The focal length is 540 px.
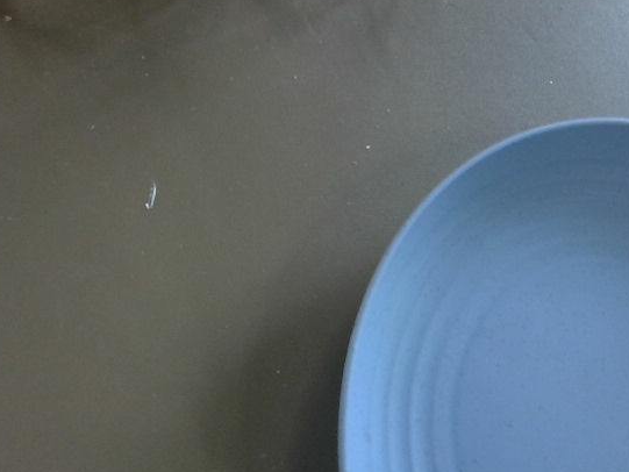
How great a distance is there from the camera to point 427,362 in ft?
0.587

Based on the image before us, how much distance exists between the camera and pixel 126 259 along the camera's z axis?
0.599 feet

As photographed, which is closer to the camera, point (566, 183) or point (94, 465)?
point (94, 465)

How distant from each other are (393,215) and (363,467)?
91mm

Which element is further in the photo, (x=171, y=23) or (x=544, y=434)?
(x=171, y=23)

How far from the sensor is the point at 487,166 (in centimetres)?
17.7

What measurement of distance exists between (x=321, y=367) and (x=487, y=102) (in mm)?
129

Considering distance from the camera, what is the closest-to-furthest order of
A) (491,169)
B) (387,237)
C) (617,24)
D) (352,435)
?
(352,435), (491,169), (387,237), (617,24)

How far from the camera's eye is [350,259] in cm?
19.6

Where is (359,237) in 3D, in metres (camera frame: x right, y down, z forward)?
(0.017, 0.001, 0.199)

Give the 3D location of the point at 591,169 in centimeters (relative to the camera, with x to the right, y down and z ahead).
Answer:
(10.1, -2.4, 19.7)

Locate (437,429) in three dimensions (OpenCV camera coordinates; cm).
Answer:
(4.1, 6.4, 17.6)

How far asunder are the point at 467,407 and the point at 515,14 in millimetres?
171

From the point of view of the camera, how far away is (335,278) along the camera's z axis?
0.193 m

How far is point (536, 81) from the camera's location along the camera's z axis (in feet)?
0.763

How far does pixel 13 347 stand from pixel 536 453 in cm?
17.5

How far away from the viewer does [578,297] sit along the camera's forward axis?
0.662 ft

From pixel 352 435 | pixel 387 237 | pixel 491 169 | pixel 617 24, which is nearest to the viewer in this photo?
pixel 352 435

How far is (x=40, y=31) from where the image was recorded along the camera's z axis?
20.2 centimetres

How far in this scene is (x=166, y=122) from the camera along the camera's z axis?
199 millimetres

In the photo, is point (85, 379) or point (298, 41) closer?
point (85, 379)

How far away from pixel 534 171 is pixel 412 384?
3.36 inches
